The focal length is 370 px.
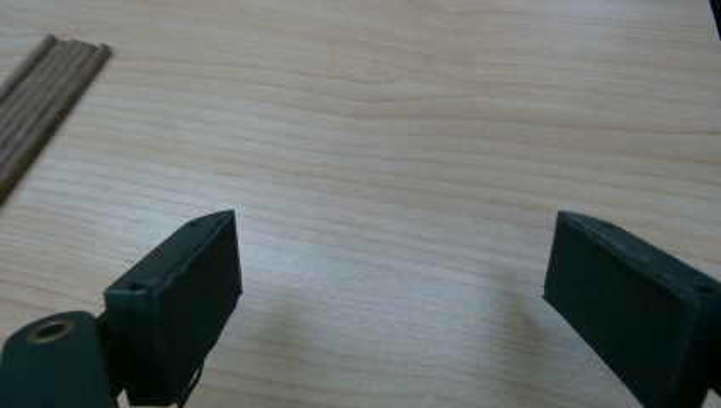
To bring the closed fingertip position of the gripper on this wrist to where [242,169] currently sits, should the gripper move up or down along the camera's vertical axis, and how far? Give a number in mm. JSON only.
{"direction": "up", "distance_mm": 20}

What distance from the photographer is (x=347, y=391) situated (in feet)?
0.336

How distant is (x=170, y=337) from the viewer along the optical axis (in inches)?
2.45

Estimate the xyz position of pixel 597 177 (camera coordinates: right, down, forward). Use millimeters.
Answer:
(83, -9, 128)

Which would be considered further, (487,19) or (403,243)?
(487,19)

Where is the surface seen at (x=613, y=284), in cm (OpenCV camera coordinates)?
(5.0, 1.6, 7.2)

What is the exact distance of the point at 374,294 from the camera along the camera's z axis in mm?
114

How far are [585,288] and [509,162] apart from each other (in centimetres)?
6.3

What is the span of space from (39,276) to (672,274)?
0.568 feet

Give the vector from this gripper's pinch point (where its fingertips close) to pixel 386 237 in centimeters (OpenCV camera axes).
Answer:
(0.0, 0.4, 1.0)

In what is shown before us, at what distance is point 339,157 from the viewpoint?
0.138 metres

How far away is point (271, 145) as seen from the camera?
0.468ft

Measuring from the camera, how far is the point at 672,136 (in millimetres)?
134

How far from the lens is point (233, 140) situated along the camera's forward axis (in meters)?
0.145

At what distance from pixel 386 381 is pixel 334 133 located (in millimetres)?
89

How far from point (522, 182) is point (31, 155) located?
18.8 cm

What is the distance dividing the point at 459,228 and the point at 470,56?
0.081 meters

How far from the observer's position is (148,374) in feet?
0.201

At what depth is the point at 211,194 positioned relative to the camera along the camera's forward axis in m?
0.134

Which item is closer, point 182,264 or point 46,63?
point 182,264

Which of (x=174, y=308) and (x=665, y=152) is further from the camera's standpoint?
(x=665, y=152)

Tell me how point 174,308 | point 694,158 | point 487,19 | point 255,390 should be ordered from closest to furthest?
1. point 174,308
2. point 255,390
3. point 694,158
4. point 487,19

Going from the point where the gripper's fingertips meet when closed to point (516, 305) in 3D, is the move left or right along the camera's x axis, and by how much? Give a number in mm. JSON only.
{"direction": "right", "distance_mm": 38}

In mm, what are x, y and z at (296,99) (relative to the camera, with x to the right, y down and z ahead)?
(-26, -43, 152)

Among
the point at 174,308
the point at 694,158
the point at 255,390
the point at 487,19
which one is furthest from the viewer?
the point at 487,19

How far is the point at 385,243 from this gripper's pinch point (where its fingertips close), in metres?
0.011

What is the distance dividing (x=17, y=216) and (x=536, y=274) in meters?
0.183
